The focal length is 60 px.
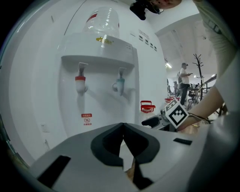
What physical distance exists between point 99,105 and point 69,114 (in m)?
0.099

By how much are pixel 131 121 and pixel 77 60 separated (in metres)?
0.299

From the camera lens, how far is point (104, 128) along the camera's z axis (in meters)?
0.079

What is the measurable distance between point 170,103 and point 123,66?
0.238 m

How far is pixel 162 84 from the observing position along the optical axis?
3.008ft

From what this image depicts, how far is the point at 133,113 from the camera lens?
0.237 metres

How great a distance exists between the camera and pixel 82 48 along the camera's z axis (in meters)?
0.113

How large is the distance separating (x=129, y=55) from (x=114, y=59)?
0.067 metres

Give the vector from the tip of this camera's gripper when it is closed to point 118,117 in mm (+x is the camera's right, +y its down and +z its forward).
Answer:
(-17, 33, 104)

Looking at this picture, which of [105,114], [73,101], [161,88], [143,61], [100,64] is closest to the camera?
[73,101]

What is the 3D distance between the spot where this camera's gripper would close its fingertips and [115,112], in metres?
0.102

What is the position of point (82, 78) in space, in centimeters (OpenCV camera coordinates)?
(-8.5, -3.9, 11.0)

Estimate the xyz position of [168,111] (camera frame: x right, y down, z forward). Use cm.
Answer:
(16.0, 5.3, 15.3)

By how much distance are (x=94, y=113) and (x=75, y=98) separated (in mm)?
76

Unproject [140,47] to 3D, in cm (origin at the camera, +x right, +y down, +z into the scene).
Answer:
(27.5, -66.2, 61.2)

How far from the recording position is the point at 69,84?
0.128 metres

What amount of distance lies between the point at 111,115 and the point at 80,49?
0.776 ft

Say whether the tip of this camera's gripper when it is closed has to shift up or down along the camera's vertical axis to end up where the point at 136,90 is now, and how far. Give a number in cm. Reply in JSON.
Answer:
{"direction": "up", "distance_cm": 7.2}

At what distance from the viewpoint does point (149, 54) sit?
699 mm

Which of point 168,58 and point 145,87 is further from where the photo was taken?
point 168,58

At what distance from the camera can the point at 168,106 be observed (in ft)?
0.596

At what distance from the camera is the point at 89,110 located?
16.6cm

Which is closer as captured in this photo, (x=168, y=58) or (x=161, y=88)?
(x=161, y=88)

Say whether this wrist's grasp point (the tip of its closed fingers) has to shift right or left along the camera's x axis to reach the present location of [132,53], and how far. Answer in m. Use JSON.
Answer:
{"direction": "right", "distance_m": 0.040}

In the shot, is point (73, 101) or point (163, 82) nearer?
point (73, 101)

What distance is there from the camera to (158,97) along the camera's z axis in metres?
0.840

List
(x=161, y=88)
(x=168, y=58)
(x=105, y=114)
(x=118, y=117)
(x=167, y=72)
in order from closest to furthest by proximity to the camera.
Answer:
(x=105, y=114)
(x=118, y=117)
(x=161, y=88)
(x=168, y=58)
(x=167, y=72)
